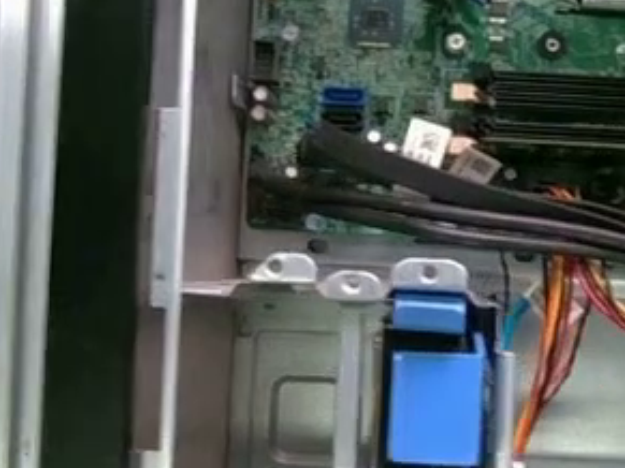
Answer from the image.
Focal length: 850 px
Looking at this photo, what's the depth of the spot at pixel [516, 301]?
Roughly 0.29 metres.
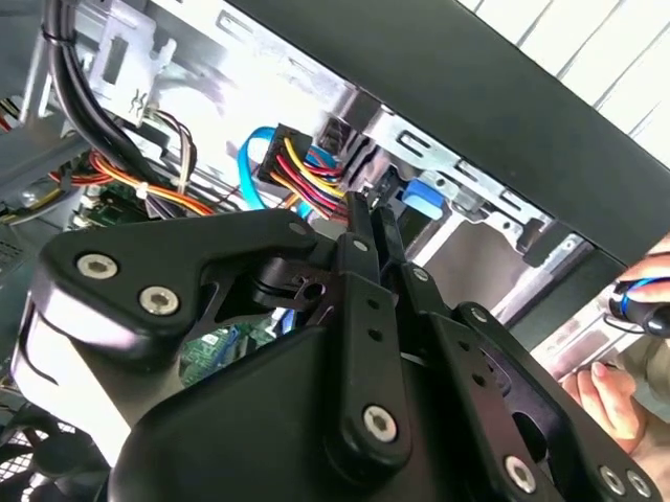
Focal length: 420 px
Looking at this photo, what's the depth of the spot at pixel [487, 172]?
Roughly 0.15 metres.
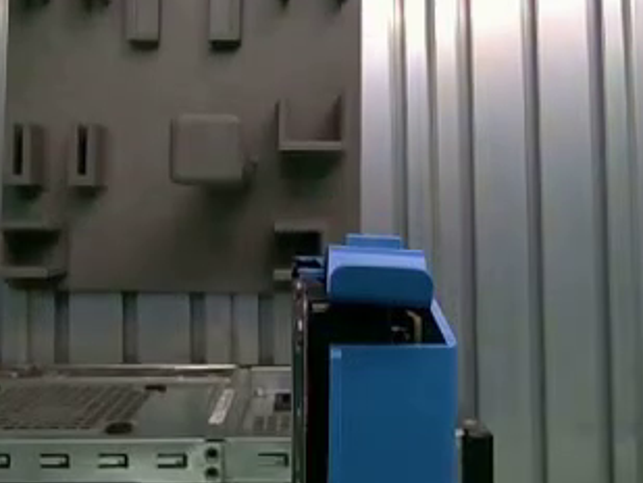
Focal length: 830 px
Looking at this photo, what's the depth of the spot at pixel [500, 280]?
Roughly 0.49 metres.
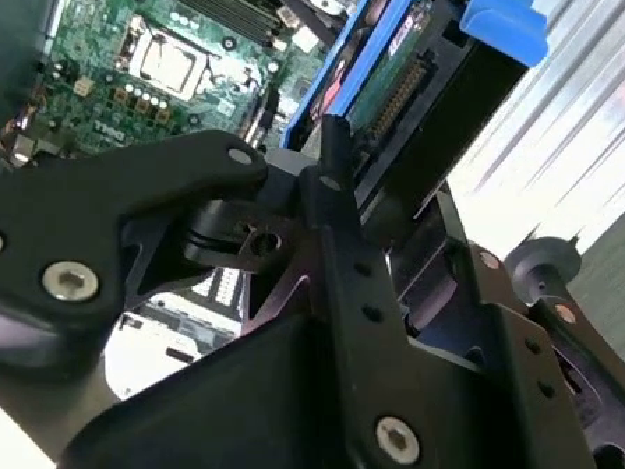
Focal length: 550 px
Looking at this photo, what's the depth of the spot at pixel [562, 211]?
Roughly 0.52 metres.
